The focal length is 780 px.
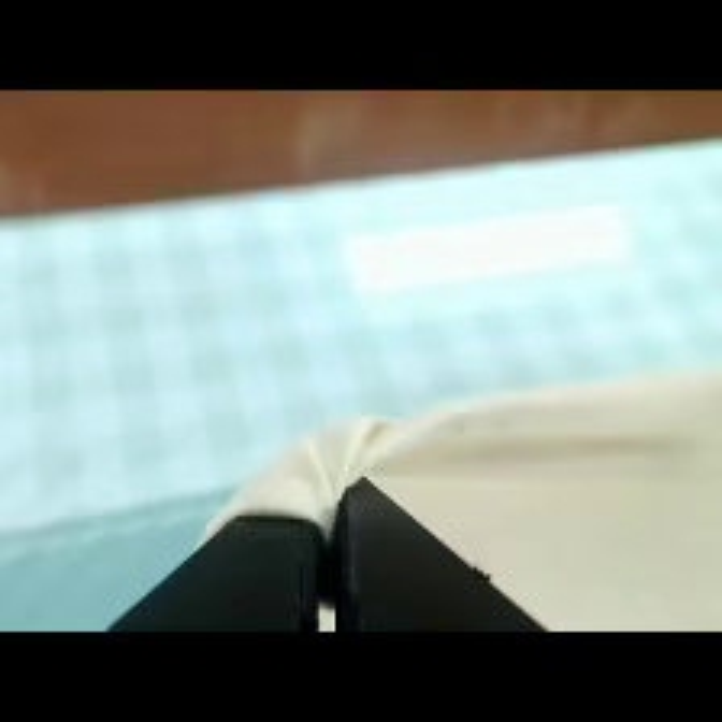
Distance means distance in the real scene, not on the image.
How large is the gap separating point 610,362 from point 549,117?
374 millimetres

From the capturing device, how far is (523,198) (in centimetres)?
93.9

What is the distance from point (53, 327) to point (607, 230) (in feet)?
2.090

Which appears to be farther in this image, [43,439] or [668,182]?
[668,182]

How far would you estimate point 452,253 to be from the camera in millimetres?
879

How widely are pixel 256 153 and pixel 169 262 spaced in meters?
0.188

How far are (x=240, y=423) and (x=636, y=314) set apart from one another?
45.8 centimetres

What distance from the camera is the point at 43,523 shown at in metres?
0.667

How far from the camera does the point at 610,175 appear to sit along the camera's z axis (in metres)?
0.975

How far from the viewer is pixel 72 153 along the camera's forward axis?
88.0 centimetres

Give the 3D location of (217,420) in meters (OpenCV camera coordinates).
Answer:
(-0.113, 0.045, 0.735)

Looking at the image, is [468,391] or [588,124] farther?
[588,124]

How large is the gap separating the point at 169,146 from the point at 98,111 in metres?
0.088

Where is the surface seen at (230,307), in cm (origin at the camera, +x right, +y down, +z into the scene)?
(-11.0, -6.8, 80.5)

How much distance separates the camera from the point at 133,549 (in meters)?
0.663

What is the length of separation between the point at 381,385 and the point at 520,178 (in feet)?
1.177

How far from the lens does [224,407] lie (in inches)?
29.25

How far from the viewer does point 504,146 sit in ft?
3.198

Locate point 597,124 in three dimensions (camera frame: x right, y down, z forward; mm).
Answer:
(343, -328, 1015)

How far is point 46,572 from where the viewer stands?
25.46 inches
